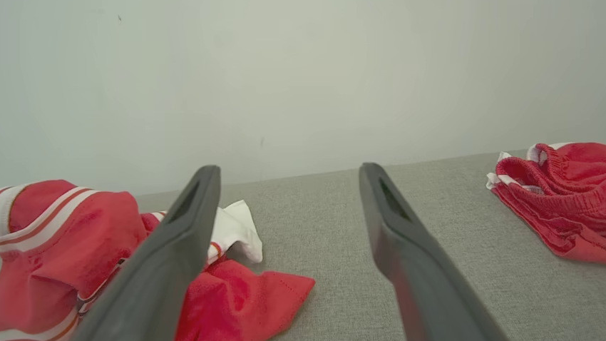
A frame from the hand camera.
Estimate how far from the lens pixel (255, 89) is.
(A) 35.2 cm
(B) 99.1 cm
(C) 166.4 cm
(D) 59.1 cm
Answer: D
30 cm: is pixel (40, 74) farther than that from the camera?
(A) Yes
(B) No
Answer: A
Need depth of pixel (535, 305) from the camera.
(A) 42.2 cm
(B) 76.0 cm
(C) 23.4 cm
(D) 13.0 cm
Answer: C
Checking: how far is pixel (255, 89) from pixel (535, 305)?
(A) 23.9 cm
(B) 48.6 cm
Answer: B
